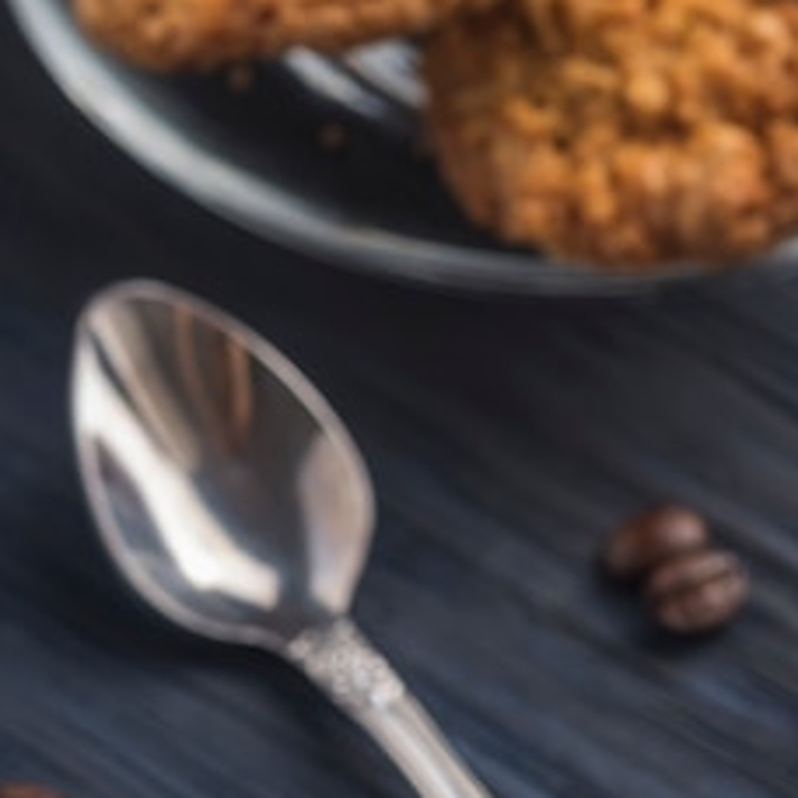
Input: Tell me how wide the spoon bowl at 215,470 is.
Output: 27 millimeters wide.
